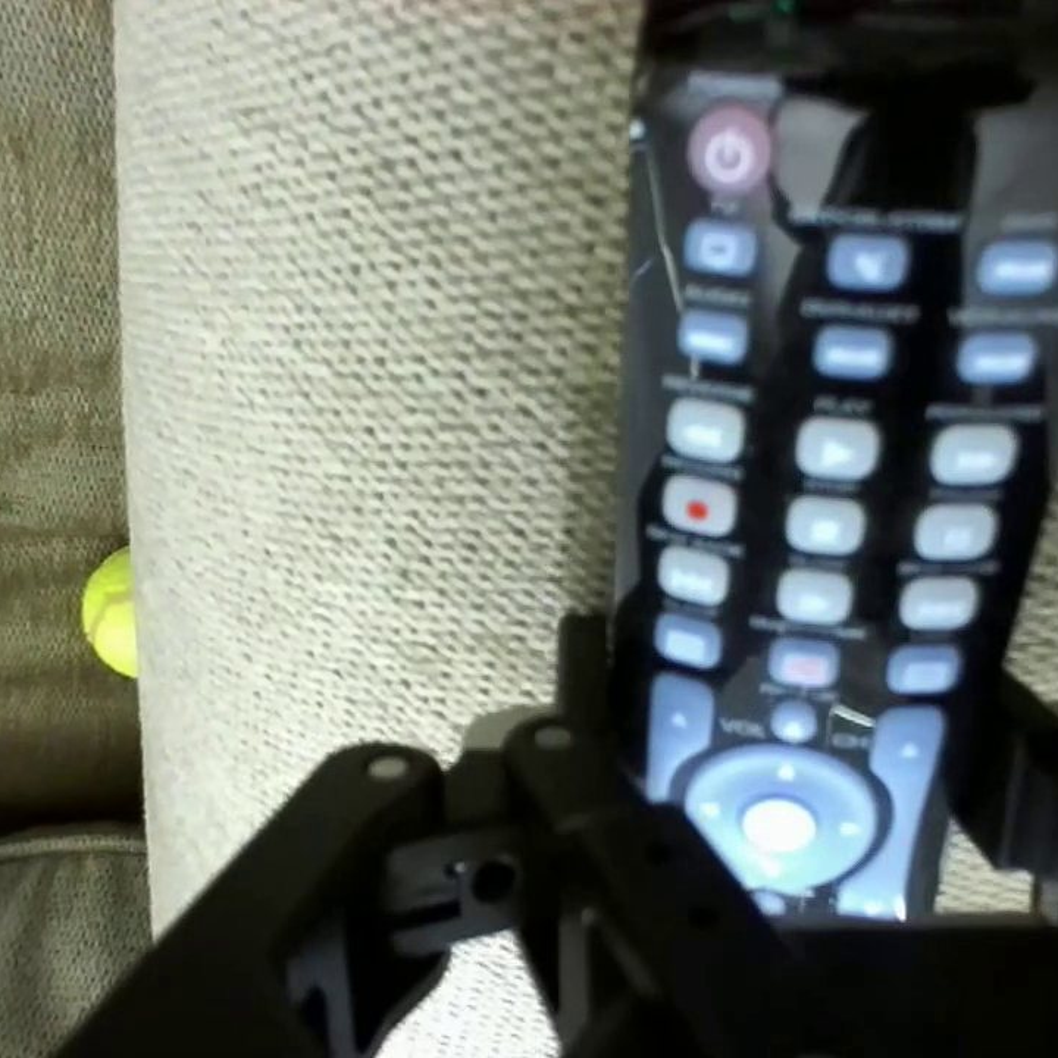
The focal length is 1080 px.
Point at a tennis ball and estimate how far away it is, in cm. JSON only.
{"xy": [110, 585], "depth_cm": 48.3}
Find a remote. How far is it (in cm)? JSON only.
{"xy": [888, 149], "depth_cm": 10.2}
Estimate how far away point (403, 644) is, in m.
0.190
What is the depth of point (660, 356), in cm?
11.8
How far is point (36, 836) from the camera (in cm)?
51.0
